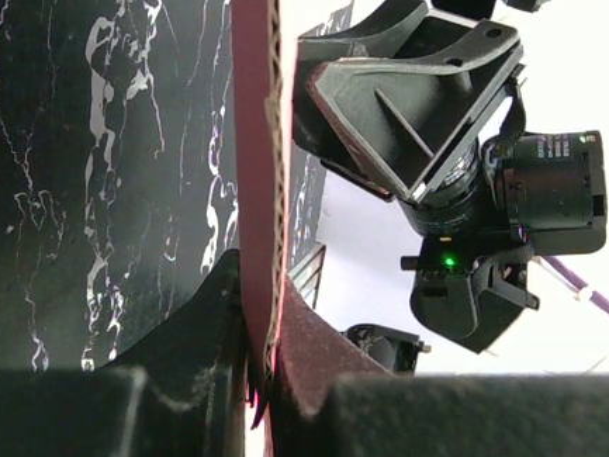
A string stretched from the sheet at (255, 63) to the surface at (466, 416) would measure 62 millimeters.
Of the surface at (497, 73) and the sheet at (255, 63), the one farther from the camera is the surface at (497, 73).
The 3D distance between the surface at (497, 73) and the surface at (273, 303) comes to 239 millimeters.
The nearer to the camera, of the surface at (571, 186) and the surface at (590, 3), is the surface at (571, 186).
